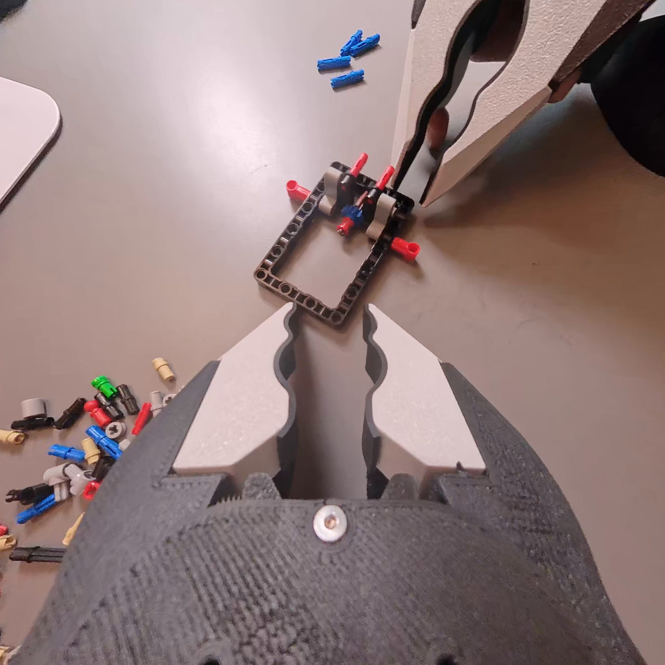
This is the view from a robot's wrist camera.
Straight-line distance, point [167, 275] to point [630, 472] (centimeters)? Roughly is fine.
26 centimeters
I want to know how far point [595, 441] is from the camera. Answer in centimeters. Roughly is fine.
14 centimeters
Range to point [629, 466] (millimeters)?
139 millimeters
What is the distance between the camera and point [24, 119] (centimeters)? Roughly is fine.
18 centimeters
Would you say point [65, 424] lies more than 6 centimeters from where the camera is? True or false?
true
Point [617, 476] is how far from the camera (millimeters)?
138 millimeters
